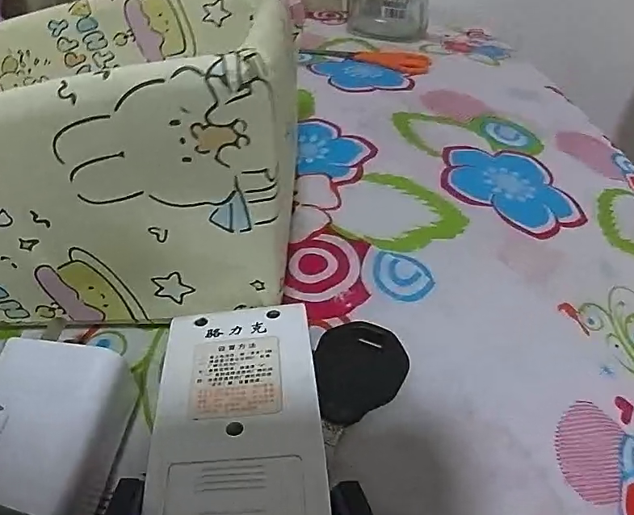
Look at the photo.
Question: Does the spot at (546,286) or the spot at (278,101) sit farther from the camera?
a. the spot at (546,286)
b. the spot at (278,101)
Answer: a. the spot at (546,286)

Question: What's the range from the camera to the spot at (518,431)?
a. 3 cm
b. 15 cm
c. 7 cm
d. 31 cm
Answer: b. 15 cm

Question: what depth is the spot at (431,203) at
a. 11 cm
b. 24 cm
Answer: b. 24 cm

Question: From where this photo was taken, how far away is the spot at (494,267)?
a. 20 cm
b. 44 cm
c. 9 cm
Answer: a. 20 cm

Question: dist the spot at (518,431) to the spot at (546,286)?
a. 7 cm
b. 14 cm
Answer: a. 7 cm

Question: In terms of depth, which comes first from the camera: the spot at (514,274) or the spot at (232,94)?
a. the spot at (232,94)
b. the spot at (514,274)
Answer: a. the spot at (232,94)

